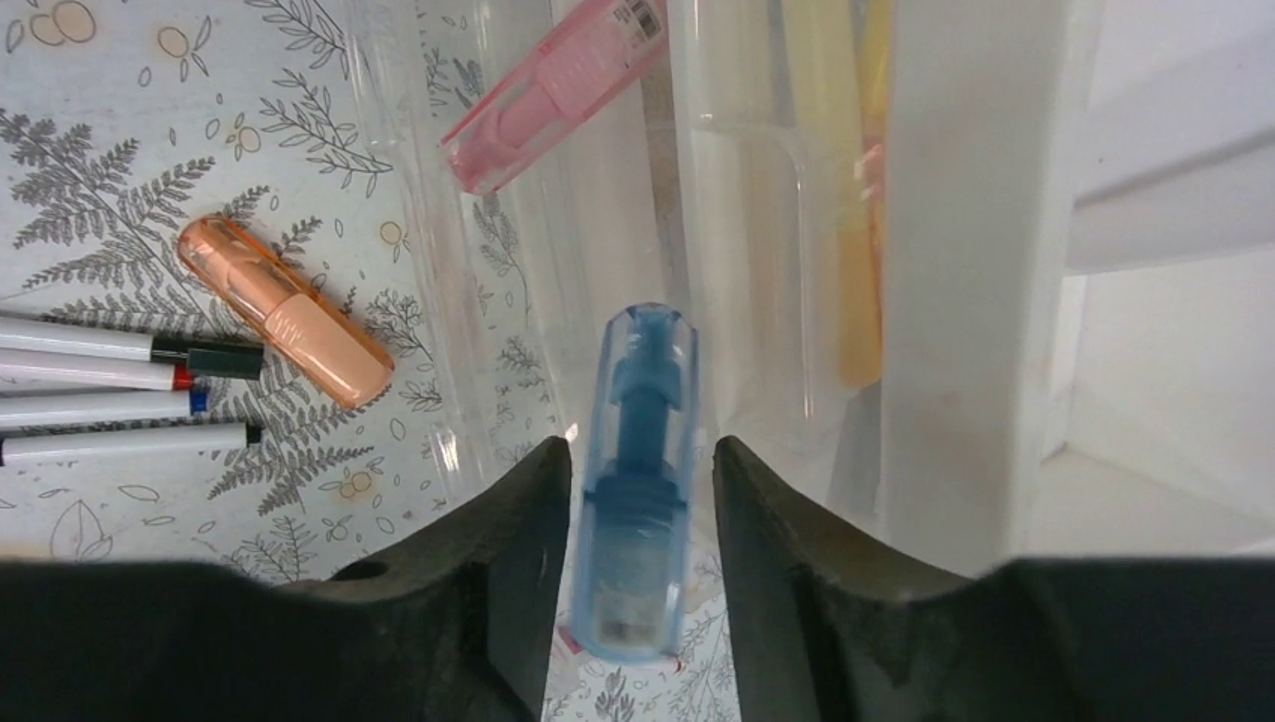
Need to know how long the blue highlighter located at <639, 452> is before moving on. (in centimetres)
7.7cm
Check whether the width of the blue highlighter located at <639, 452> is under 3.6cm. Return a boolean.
True
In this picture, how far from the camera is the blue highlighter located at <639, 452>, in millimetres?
137mm
